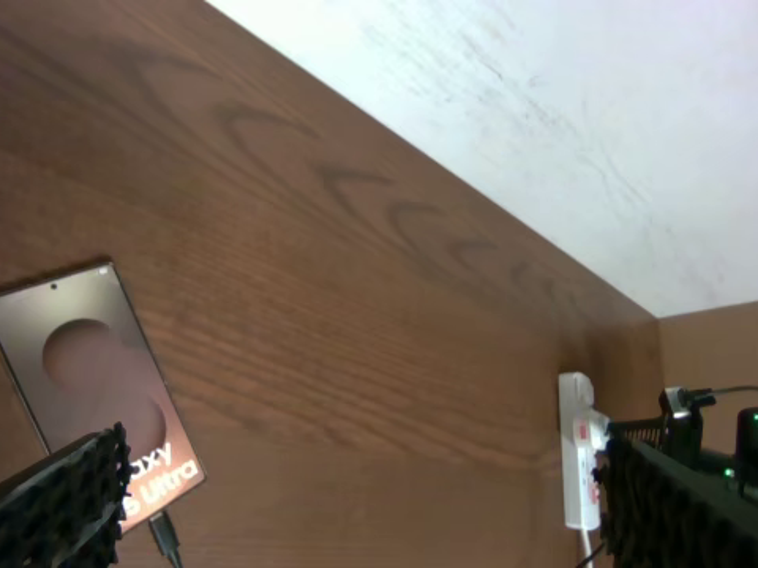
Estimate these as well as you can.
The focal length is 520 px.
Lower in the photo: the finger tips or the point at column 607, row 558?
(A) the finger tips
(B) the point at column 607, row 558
(B) the point at column 607, row 558

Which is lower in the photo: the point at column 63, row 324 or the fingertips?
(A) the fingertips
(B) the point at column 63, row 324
(A) the fingertips

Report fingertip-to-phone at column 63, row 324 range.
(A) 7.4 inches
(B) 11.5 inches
(B) 11.5 inches

